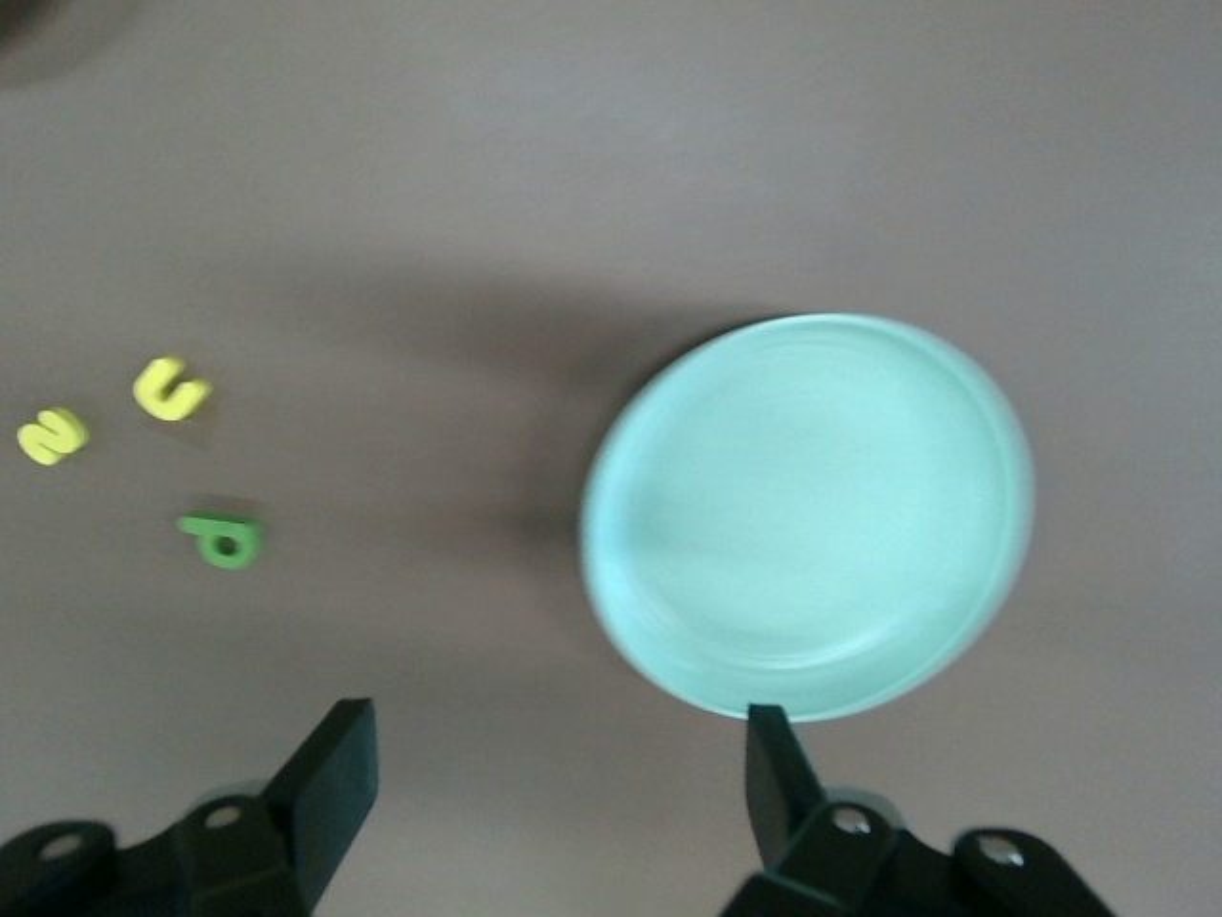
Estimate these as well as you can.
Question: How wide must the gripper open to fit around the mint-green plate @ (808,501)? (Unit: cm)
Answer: Approx. 20.3 cm.

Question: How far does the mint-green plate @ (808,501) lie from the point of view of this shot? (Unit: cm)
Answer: Approx. 34.9 cm.

